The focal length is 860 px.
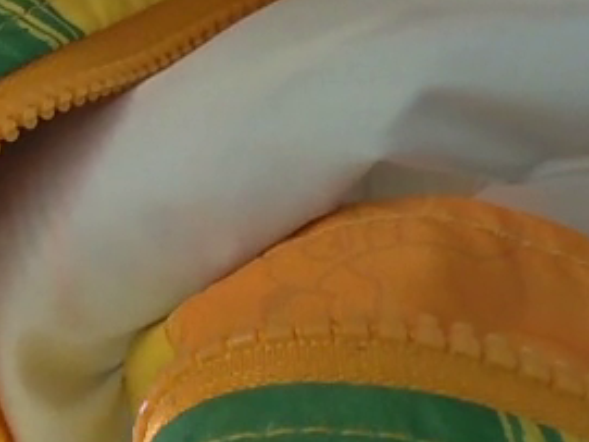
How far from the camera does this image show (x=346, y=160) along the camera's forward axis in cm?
10.2

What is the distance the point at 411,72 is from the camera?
0.339ft

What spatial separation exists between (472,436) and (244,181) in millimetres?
41

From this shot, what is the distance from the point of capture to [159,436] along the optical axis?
0.08 meters

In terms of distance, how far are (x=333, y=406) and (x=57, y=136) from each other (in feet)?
0.18

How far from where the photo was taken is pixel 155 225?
0.10m

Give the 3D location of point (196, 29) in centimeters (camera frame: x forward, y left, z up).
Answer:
(10.7, 1.2, 2.4)

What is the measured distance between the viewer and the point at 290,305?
0.270 ft

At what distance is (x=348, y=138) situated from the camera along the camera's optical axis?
102mm

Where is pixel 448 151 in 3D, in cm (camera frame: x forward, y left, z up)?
(10.7, -1.8, 0.8)

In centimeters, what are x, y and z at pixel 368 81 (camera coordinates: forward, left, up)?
(10.3, -0.8, 1.6)

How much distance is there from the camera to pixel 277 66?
10.3 cm

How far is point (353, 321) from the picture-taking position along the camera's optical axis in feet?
0.26

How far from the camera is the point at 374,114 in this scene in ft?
0.34
